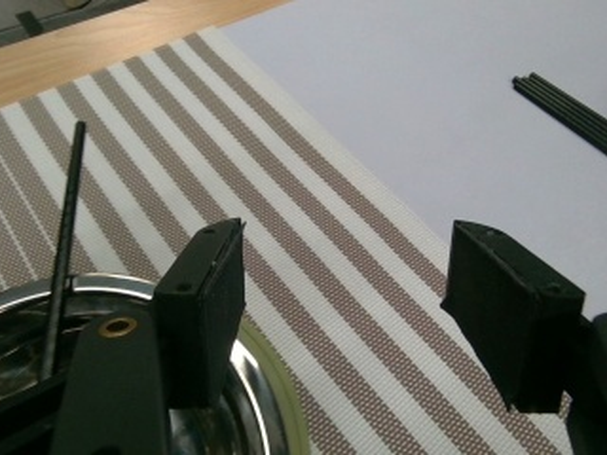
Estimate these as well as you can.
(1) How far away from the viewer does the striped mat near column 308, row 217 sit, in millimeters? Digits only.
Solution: 225
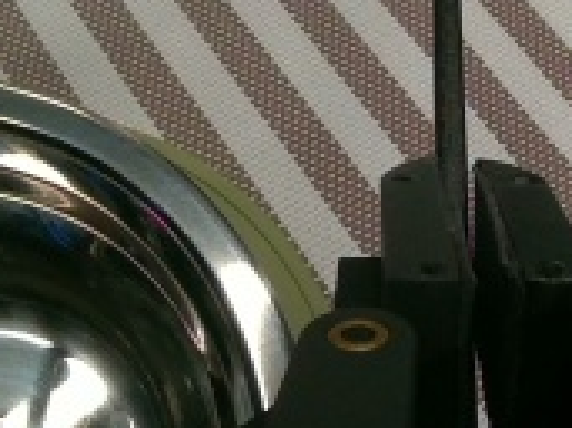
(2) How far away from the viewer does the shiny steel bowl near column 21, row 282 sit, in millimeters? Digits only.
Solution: 158
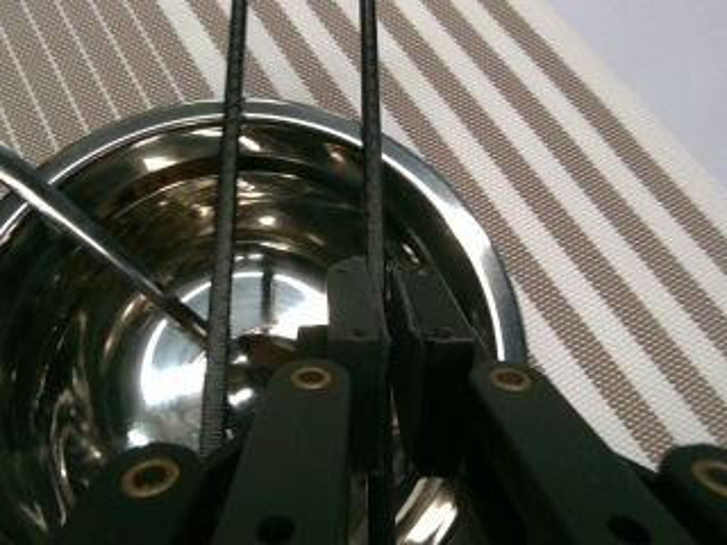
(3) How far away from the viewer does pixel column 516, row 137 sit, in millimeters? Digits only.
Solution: 199
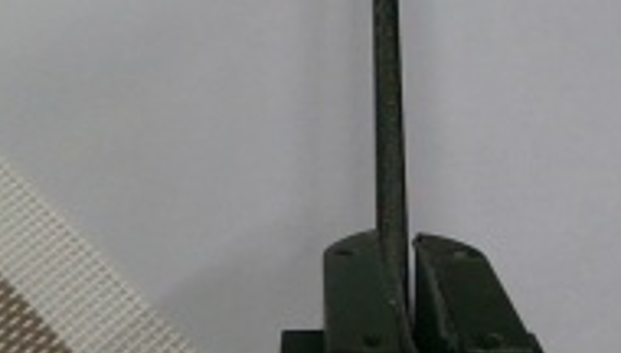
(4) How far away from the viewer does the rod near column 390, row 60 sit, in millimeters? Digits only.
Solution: 141
